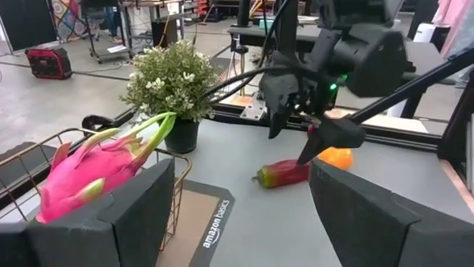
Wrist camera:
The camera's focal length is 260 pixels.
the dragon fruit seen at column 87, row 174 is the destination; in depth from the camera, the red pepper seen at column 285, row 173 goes closer
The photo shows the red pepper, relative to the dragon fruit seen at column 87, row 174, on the right.
